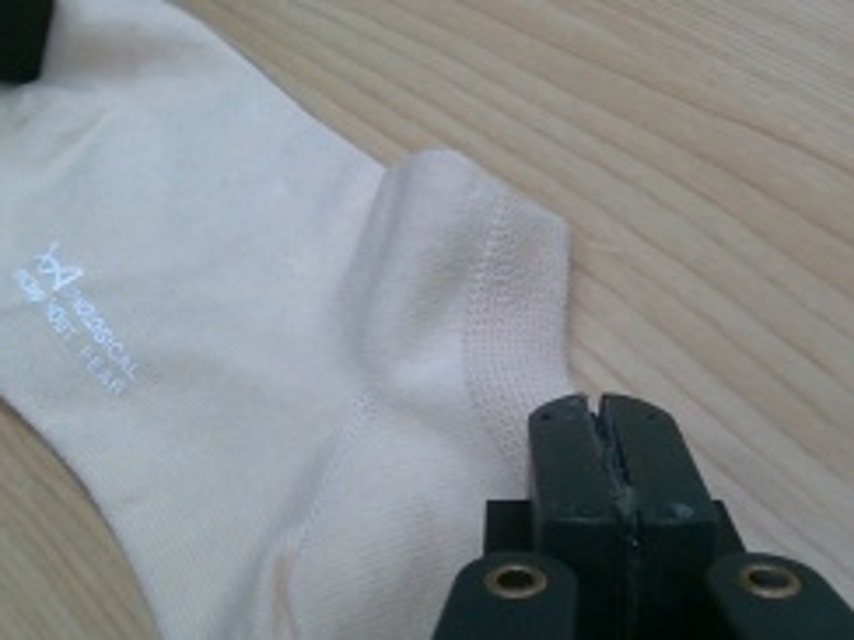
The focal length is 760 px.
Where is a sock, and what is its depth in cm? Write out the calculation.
Pixel: (253, 313)
Edges: (44, 432), (436, 155)
Size in pixels = sqrt((436 - 44)^2 + (432 - 155)^2) = 480 px
True size ≈ 8.6 cm
Depth = focal length * true size / size in pixels = 760 * 8.6 / 480 = 13.6 cm
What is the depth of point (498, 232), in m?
0.138
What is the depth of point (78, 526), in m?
0.123
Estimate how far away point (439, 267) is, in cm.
13.5
